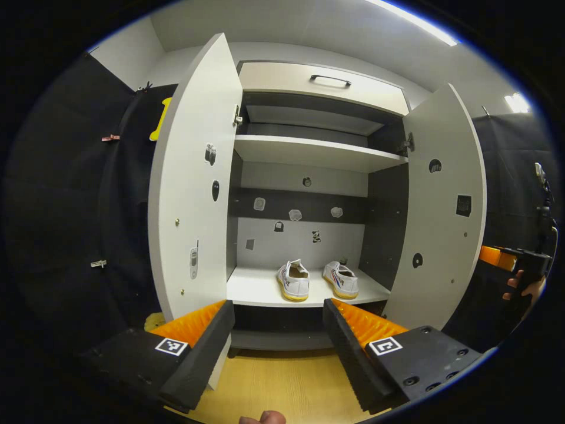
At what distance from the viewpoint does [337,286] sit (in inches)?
18.52

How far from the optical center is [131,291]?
2.239 feet

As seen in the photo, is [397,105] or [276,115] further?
[276,115]

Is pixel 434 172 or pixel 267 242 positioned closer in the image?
pixel 434 172

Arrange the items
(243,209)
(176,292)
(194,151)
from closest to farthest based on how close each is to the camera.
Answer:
1. (176,292)
2. (194,151)
3. (243,209)

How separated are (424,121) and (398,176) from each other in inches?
8.40

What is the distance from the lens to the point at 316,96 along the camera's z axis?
39.9 centimetres

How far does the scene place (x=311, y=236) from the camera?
0.696 metres

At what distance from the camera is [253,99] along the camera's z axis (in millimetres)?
440

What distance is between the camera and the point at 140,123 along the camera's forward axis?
0.671 m

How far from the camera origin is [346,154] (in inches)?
18.85

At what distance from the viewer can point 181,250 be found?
195mm

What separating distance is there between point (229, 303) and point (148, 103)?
1171 mm

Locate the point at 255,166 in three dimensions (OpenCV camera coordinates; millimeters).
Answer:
(-98, -190, 667)

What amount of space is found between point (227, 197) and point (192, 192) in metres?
0.173

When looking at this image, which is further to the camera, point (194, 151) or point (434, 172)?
point (434, 172)

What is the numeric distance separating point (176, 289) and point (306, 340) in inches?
19.46

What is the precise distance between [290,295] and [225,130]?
0.451 m

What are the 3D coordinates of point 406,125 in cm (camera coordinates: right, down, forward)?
(36.0, -28.3, 40.2)

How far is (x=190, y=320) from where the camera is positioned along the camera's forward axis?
98 mm

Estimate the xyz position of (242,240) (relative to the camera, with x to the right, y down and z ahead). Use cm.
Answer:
(-14.7, 12.0, 67.9)

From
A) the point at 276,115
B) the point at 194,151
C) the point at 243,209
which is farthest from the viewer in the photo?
the point at 243,209

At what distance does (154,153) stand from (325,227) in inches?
25.10
